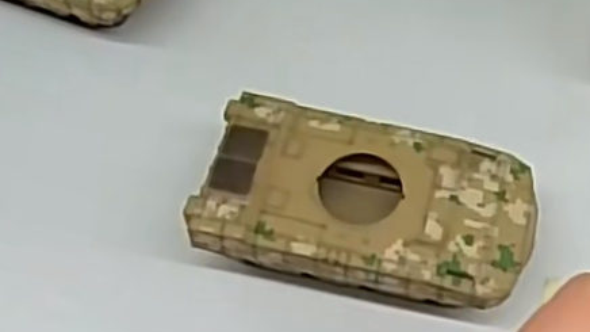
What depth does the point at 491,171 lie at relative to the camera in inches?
11.10

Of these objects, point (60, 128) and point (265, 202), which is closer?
point (265, 202)

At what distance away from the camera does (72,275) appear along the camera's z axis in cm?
29.9

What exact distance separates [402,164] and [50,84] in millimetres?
130

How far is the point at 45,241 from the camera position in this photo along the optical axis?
306mm

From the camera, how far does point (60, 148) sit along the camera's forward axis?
0.325 meters

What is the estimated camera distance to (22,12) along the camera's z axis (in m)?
0.352

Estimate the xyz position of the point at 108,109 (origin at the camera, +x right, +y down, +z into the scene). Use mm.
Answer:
(-62, -20, 332)

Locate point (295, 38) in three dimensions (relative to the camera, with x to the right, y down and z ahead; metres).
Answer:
(0.000, -0.047, 0.347)

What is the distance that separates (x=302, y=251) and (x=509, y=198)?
6.4 centimetres

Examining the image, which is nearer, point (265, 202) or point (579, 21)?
point (265, 202)

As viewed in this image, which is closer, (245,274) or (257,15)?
(245,274)

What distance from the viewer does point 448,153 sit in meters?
0.284

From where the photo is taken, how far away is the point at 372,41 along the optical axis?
0.345 metres

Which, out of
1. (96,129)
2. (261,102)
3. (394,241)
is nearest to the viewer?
(394,241)

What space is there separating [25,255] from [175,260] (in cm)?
4.5

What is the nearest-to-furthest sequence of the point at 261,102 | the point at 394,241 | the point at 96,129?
the point at 394,241, the point at 261,102, the point at 96,129

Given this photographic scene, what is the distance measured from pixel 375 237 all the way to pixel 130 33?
0.131 m

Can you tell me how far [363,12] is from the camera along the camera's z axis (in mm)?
352

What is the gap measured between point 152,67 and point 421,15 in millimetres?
99

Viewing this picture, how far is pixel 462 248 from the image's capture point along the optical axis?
268 mm

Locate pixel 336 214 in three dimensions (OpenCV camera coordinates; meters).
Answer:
(0.012, 0.014, 0.275)
